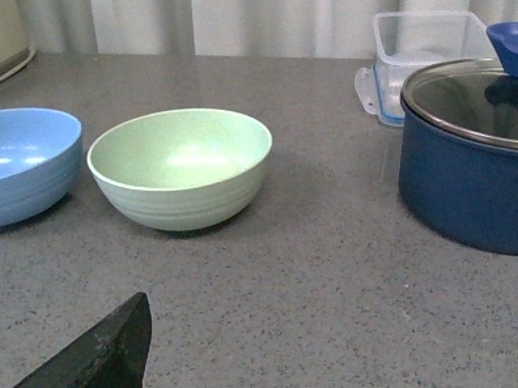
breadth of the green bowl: 12.4 centimeters
